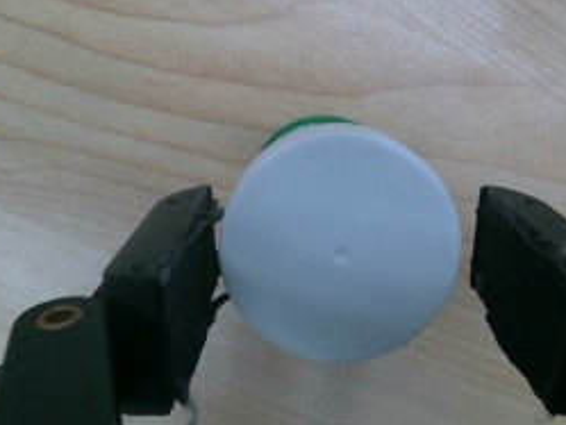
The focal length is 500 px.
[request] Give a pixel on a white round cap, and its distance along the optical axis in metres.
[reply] x=342, y=239, 0.08m
